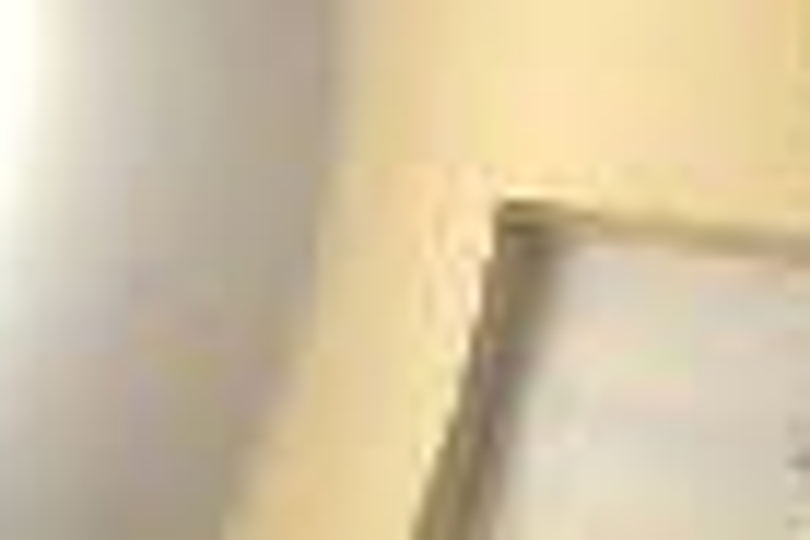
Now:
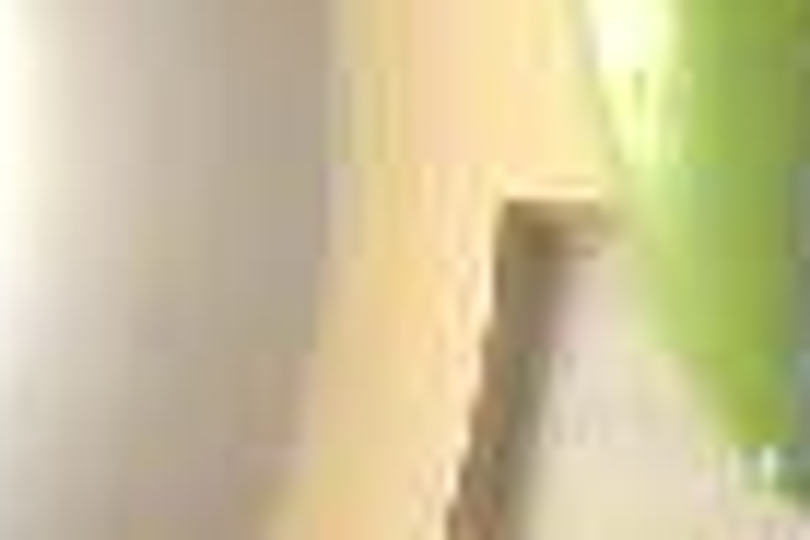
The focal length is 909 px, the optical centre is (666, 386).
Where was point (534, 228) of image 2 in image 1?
[527, 227]
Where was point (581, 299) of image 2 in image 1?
[564, 298]
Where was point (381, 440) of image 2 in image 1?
[362, 426]
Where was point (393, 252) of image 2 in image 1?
[387, 242]
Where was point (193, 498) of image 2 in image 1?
[171, 469]
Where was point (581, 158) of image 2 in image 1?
[578, 157]
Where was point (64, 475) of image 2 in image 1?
[46, 433]
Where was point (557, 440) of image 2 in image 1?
[538, 437]
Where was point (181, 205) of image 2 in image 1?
[185, 176]
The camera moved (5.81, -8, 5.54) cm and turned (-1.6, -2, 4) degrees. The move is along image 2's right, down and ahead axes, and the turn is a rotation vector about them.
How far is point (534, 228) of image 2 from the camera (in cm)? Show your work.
Same point in image 1: (527, 227)
Lens distortion: small
With the camera's turn undone = (527, 227) rotated by (1.6, 2, -4) degrees = (547, 211)
Disparity in y = 211 - 228 = -17 px
Pixels from centre = 211 - 386 = -175 px
Depth = (focal length * move down - pixels from centre * move ahead) / disparity = (909 * (-8) - (-175) * 5.54) / (-17) = (-7272 - (-969.5)) / (-17) = -6302.5 / (-17) = 370.7 cm
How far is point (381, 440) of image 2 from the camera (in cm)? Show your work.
Same point in image 1: (362, 426)
Lens distortion: too large to triangulate
Depth by eye: about 379.5 cm
